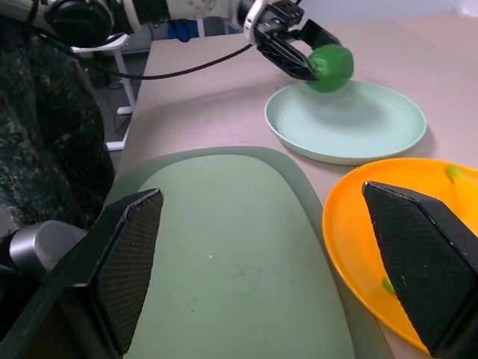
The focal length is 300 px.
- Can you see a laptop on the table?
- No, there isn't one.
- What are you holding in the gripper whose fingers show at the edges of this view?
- Nothing is held between those fingers.
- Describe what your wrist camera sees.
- A second robot arm holds a round green object over a pale mint plate on a table, with a green mat and an orange dish nearer to me.
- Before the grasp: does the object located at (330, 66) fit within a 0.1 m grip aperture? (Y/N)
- Y.
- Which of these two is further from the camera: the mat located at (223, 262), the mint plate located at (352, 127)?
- The mint plate.
